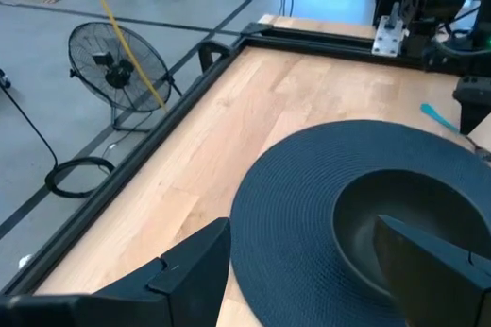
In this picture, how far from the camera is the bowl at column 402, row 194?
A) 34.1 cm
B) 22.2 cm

A

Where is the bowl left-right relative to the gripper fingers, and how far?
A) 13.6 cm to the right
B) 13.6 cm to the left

A

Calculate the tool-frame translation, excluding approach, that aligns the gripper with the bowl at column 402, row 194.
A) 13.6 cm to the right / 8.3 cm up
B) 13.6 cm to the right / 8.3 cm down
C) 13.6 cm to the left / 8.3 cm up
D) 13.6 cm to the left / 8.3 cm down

B

